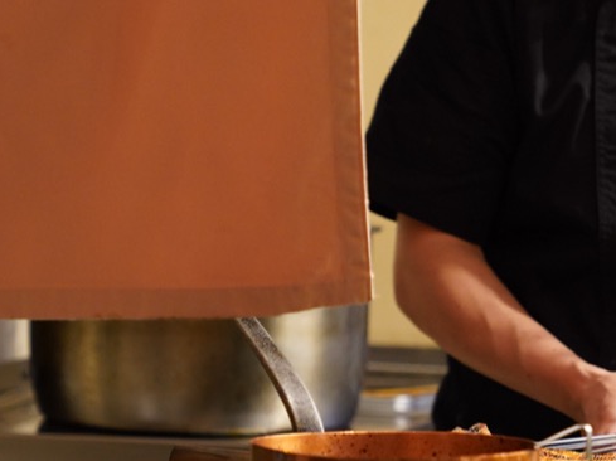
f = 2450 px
Q: The point at (66, 304) or the stainless steel pot at (194, 372): which one is nearer the camera?
A: The point at (66, 304).
Q: Where along the depth axis is the point at (342, 195), counting from the camera?
A: Approximately 159 centimeters.
Q: Give me the depth of the point at (295, 9).
A: Approximately 158 centimeters.
